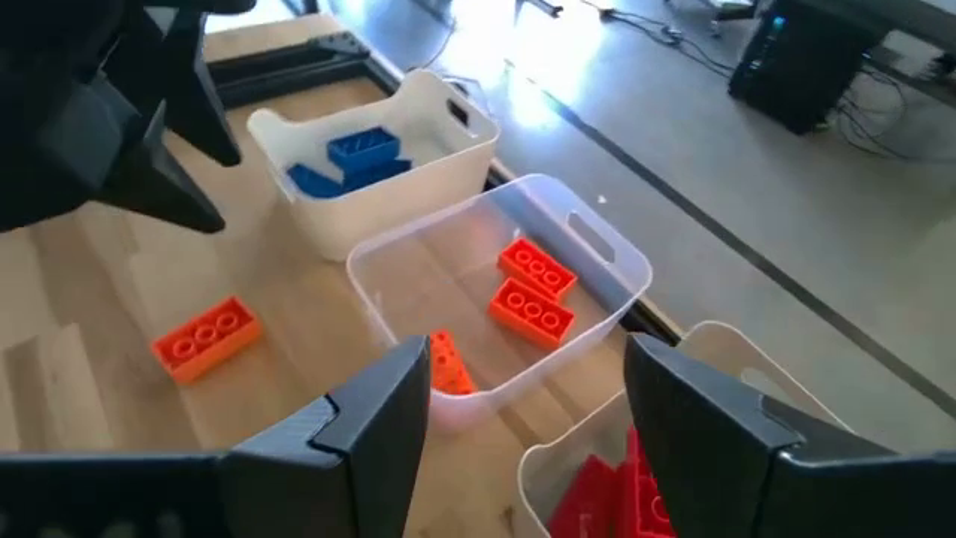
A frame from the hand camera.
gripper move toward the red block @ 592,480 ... right by 0.057 m, then down by 0.184 m, then forward by 0.151 m
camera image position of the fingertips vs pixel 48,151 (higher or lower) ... lower
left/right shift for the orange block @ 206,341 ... left by 0.213 m
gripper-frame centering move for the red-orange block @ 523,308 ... right by 0.018 m, then down by 0.115 m
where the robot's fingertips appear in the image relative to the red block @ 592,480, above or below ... above
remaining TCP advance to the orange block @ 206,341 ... 0.209 m
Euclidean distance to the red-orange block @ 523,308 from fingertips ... 0.291 m
